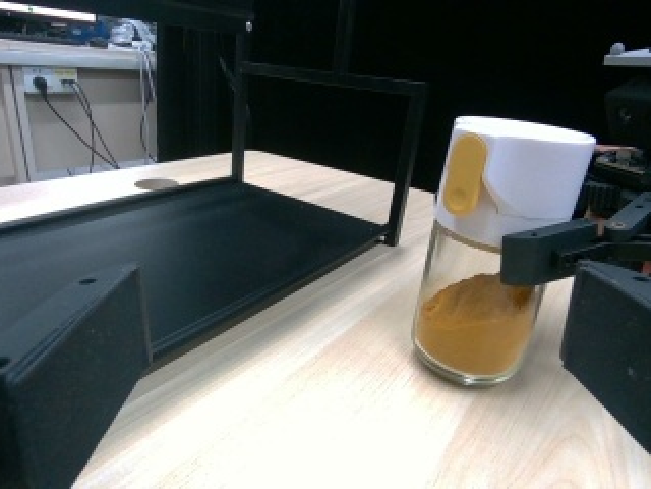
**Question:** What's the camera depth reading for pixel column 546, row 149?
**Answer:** 6.6 inches from the camera.

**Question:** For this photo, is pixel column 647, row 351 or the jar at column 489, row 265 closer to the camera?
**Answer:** Pixel column 647, row 351 is nearer the lens.

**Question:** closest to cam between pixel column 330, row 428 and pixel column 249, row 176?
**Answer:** I'd say pixel column 330, row 428.

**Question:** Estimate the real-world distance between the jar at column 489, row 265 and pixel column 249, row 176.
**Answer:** I get 16.5 inches.

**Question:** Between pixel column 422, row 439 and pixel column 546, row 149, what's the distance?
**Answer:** 5.0 inches or so.

